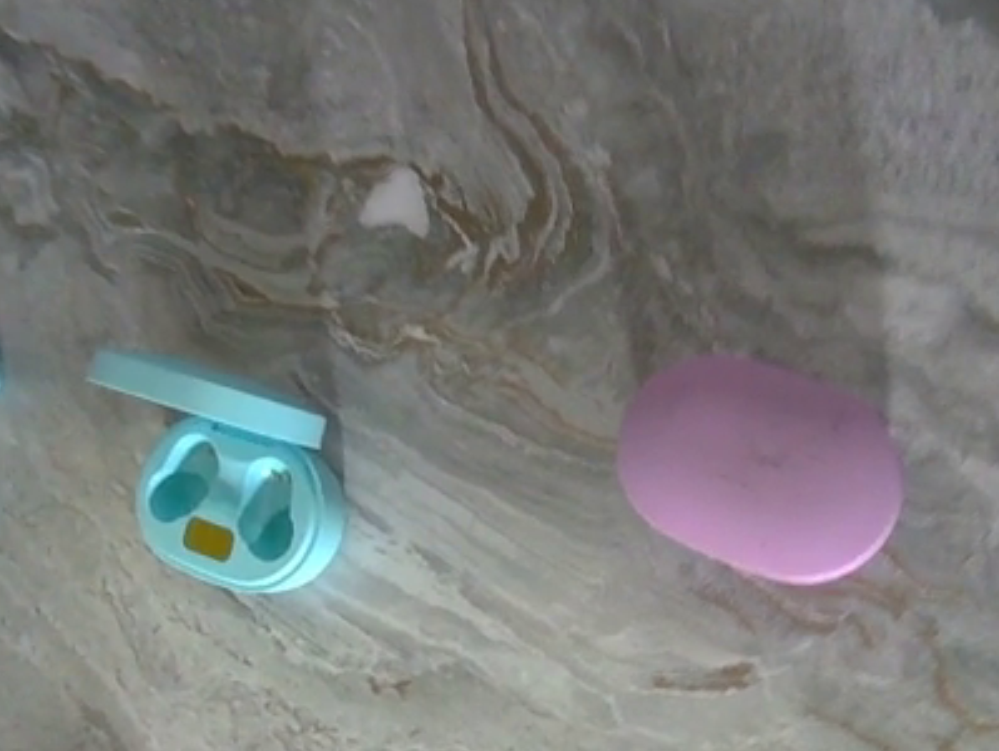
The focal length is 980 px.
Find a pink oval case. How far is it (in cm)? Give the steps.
Position in the image: (751, 463)
Opposite edges: (623, 423), (897, 515)
Size in pixels = sqrt((897 - 623)^2 + (515 - 423)^2) = 289 px
Physical size ≈ 5.8 cm
Depth = focal length * physical size / size in pixels = 980 * 5.8 / 289 = 19.7 cm
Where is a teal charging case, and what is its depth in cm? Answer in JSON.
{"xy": [239, 501], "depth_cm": 24.8}
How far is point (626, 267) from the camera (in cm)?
23.8
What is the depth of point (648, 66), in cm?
24.2
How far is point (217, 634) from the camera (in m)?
0.267
